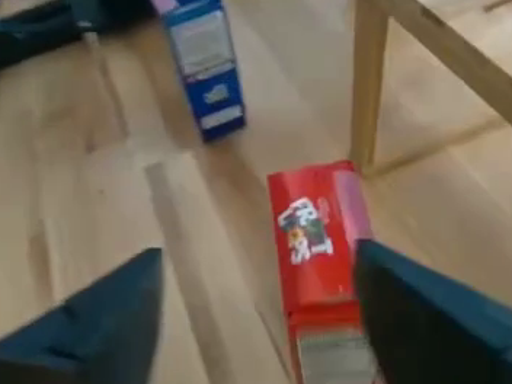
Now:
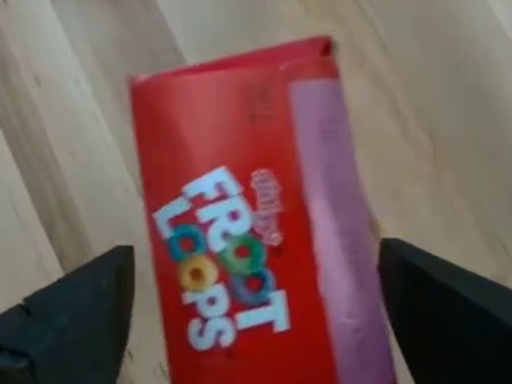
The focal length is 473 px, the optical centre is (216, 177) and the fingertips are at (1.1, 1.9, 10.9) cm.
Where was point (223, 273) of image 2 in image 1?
[305, 233]
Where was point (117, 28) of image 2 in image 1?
[246, 209]
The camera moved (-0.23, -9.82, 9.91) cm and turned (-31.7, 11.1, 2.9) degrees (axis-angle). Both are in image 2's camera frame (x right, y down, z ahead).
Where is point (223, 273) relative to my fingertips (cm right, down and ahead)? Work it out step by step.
Same point in image 1: (305, 233)
Lens distortion: small
Without the rotation = (305, 233) rotated by (31.7, -11.1, -2.9) degrees = (210, -45)
Shift in y = -45 - 273 = -318 px
Pixels from centre = -45 - 177 = -222 px
Depth = (focal length * move down - pixels from centre * move ahead) / shift = (473 * (-9.82) - (-222) * 9.91) / (-318) = (-4644.86 - (-2200.02)) / (-318) = -2444.84 / (-318) = 7.7 cm
Right of the camera = (x - centre x) * depth / focal length = (223 - 216) * 7.7 / 473 = 0.1 cm
Down from the camera = (y - centre y) * depth / focal length = (273 - 177) * 7.7 / 473 = 1.6 cm
From the fingertips = (right, down, depth) - fingertips = (0.1, 1.6, 7.7) - (1.1, 1.9, 10.9) = (-1.0, -0.3, -3.2) cm
If I closed now, would that point be between the fingertips? maybe
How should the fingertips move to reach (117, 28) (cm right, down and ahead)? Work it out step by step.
Same point in image 1: (246, 209)
Lens distortion: small
Without the rotation = (246, 209) rotated by (31.7, -11.1, -2.9) degrees = (144, -74)
Shift in y = -74 - 28 = -102 px
Pixels from centre = -74 - 177 = -251 px
Depth = (focal length * move down - pixels from centre * move ahead) / shift = (473 * (-9.82) - (-251) * 9.91) / (-102) = (-4644.86 - (-2487.41)) / (-102) = -2157.45 / (-102) = 21.2 cm
Right of the camera = (x - centre x) * depth / focal length = (117 - 216) * 21.2 / 473 = -4.4 cm
Down from the camera = (y - centre y) * depth / focal length = (28 - 177) * 21.2 / 473 = -6.7 cm
From the fingertips = (right, down, depth) - fingertips = (-4.4, -6.7, 21.2) - (1.1, 1.9, 10.9) = (-5.5, -8.6, 10.3) cm
If I closed now, would that point be between the fingertips? no
